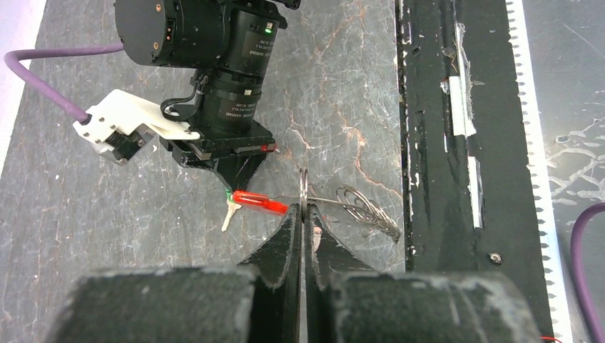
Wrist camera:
Depth-wise, the spot at column 194, row 163 or the spot at column 369, row 194: which comes first?
A. the spot at column 194, row 163 B. the spot at column 369, row 194
A
Depth-wise, the spot at column 524, row 182 or the spot at column 133, row 207: which comes first?
A. the spot at column 133, row 207 B. the spot at column 524, row 182
B
Depth-wise, the spot at column 430, row 27 or the spot at column 189, row 119: which comes first?
A. the spot at column 430, row 27 B. the spot at column 189, row 119
B
Measure how far the spot at column 524, row 182 and the spot at column 189, row 119 are from each other.
A. 8.6 inches B. 18.3 inches C. 5.9 inches D. 12.6 inches
D
In the actual world, the spot at column 369, row 194 is how far from the spot at column 239, row 98?
A. 12.2 inches B. 6.8 inches
B
